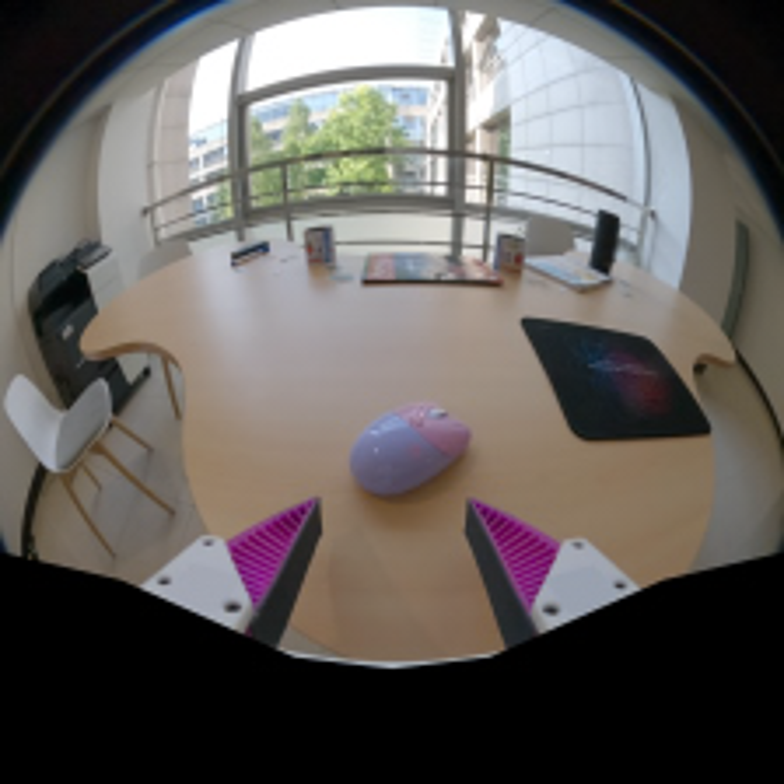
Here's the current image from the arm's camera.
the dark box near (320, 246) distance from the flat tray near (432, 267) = 259 millimeters
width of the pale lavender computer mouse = 57 millimeters
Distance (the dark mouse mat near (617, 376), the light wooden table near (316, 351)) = 399 millimeters
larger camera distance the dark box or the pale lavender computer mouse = the dark box
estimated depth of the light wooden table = 368 millimeters
